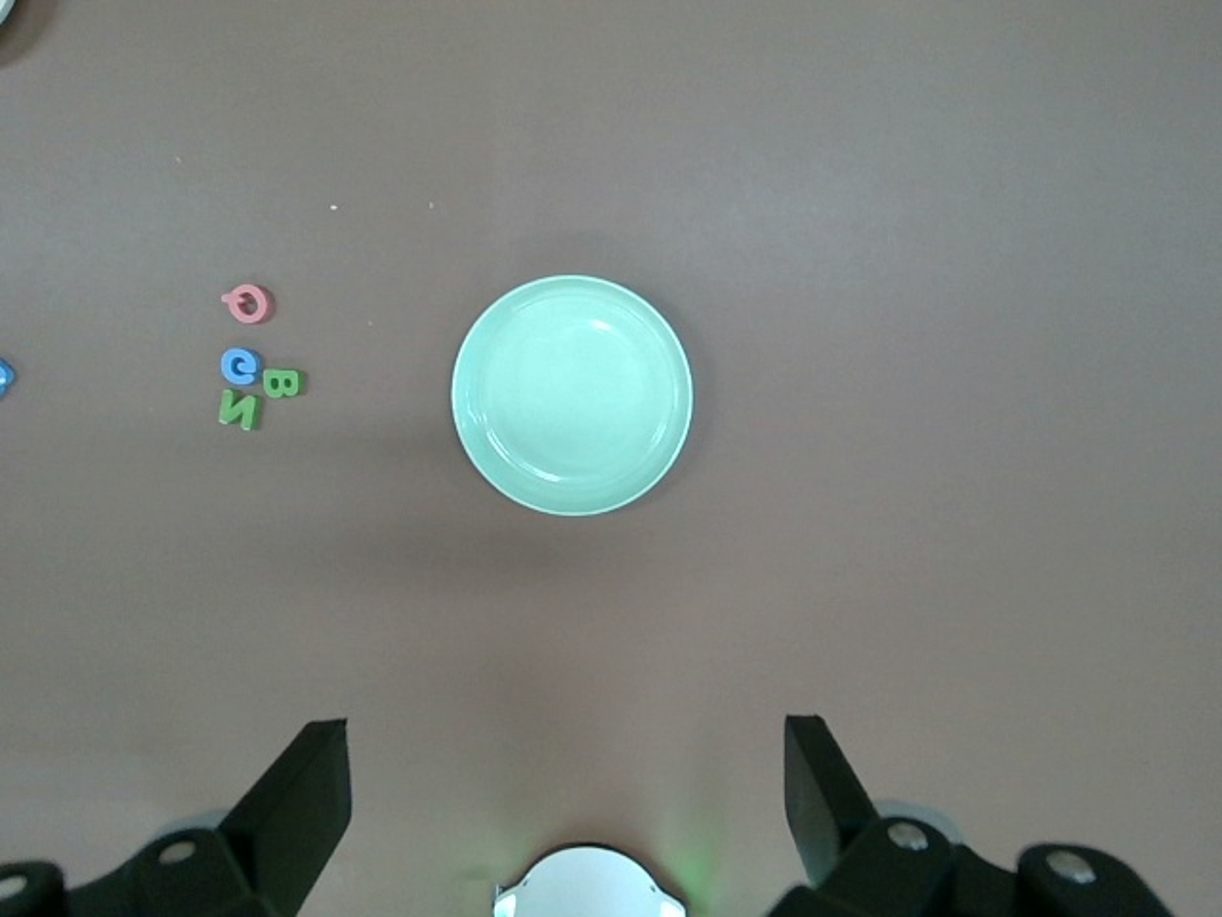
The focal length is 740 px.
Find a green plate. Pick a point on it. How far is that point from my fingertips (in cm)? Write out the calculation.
Where the fingertips would meet: pixel (566, 730), depth ≈ 16.4 cm
Green plate: pixel (569, 396), depth ≈ 63.1 cm
Forward = object depth - fingertip depth = 63.1 - 16.4 = 46.7 cm
Right of the fingertips ≈ -2.8 cm
Down from the fingertips ≈ -11.5 cm
Distance = √(forward² + right² + down²) = √(46.7² + (-2.8)² + (-11.5)²) = 48.2 cm
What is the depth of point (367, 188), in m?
0.61
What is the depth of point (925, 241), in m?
0.60
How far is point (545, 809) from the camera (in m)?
0.71
